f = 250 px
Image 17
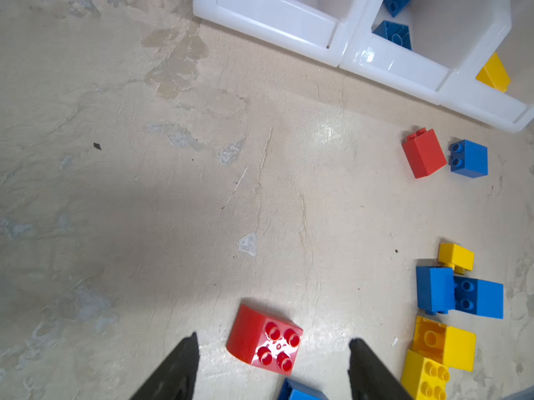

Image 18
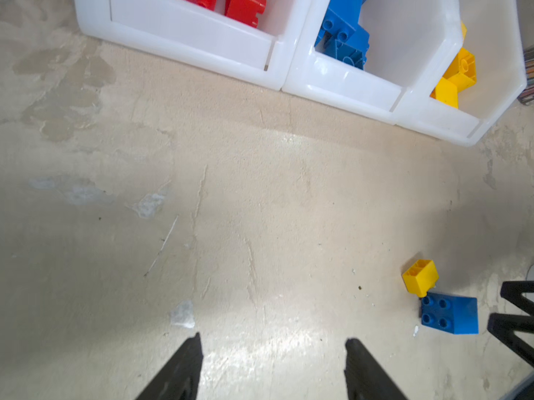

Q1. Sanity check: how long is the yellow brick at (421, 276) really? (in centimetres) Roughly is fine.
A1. 4

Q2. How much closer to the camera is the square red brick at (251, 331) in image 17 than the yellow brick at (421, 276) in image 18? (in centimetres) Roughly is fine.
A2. 6

